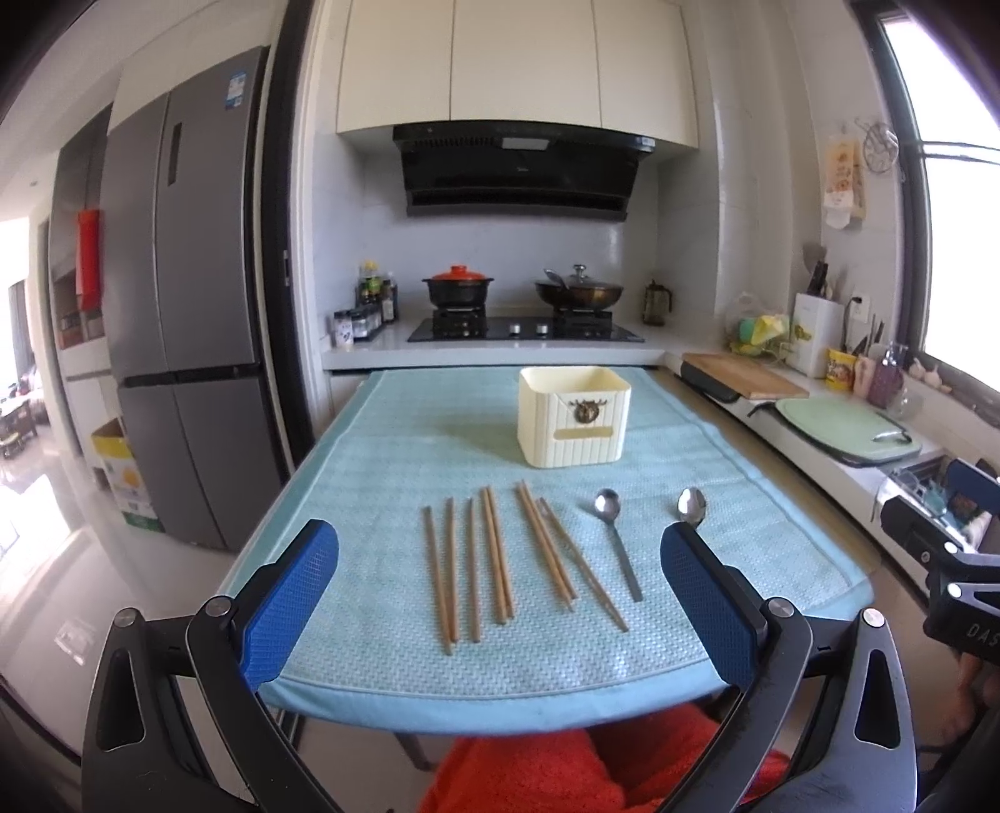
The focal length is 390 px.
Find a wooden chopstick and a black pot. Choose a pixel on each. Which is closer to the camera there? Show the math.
Wooden chopstick: at (554, 520), depth ≈ 46.8 cm
Black pot: at (445, 292), depth ≈ 122.7 cm
Depths: 46.8 < 122.7
Answer: wooden chopstick
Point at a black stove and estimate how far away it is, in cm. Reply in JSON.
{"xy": [449, 326], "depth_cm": 124.7}
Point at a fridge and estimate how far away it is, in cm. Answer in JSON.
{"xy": [179, 303], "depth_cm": 88.0}
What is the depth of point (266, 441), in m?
1.061
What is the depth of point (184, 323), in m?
0.904
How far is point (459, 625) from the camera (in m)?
0.323
